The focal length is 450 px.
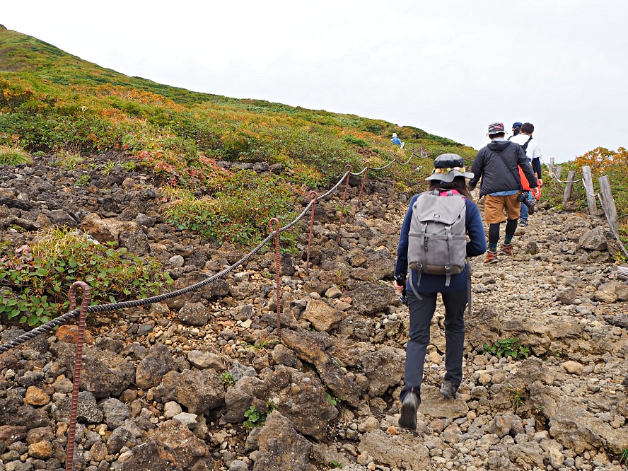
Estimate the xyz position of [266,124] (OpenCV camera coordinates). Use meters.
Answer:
(-1.88, -4.35, 17.69)

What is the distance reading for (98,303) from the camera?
4.25 meters

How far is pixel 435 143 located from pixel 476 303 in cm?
2416

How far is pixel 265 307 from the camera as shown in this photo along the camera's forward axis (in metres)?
5.11

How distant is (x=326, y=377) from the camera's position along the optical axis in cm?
399

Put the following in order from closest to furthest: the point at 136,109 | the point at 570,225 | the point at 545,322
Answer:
the point at 545,322, the point at 570,225, the point at 136,109

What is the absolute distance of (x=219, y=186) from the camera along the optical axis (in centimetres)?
859

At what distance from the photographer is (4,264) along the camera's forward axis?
415cm

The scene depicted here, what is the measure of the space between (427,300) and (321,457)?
1.42m

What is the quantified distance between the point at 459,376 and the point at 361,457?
3.78ft

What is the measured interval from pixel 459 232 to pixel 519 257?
498 cm

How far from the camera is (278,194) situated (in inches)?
326

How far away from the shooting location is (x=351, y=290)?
597 cm

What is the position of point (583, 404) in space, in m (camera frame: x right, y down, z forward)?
(2.24, 1.40, 3.81)

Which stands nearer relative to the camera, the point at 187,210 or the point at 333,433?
the point at 333,433

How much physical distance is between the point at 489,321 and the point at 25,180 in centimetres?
715

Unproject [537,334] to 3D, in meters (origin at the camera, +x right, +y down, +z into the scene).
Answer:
(2.33, 1.03, 4.76)

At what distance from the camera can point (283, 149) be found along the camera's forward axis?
1194cm

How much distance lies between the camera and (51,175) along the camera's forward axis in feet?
25.1

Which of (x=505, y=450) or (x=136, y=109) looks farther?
(x=136, y=109)

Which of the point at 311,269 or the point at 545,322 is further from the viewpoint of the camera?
the point at 311,269

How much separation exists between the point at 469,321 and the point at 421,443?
1812mm

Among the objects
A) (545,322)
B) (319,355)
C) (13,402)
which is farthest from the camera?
(545,322)
